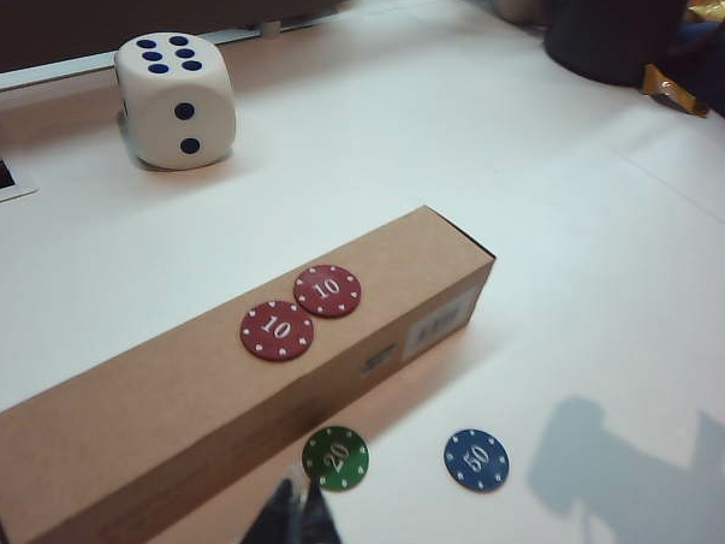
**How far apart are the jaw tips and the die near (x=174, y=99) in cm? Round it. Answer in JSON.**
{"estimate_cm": 39}

